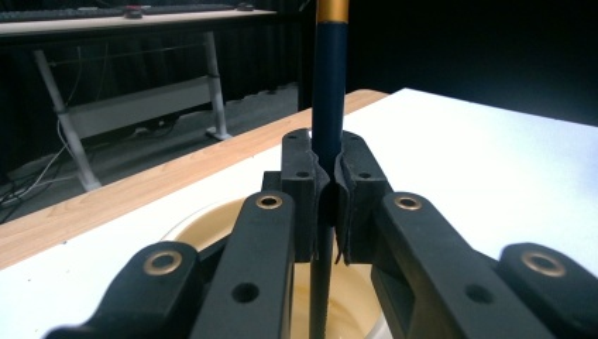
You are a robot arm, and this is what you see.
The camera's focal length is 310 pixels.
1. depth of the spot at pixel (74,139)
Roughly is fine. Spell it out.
One thousand three hundred thirty-three millimetres.
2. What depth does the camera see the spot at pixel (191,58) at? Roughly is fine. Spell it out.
One thousand seven hundred forty-three millimetres.
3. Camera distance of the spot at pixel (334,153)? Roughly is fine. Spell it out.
Ninety-five millimetres.
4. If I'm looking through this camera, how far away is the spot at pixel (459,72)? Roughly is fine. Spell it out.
Nine hundred two millimetres.
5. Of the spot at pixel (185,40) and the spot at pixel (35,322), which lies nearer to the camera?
The spot at pixel (35,322).
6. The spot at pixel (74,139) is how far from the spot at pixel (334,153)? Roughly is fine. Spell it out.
One thousand five hundred ninety-six millimetres.
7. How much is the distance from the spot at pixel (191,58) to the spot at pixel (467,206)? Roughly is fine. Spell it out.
One thousand seven hundred seventy-six millimetres.
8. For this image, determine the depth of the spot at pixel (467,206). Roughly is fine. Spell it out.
Two hundred ninety-five millimetres.
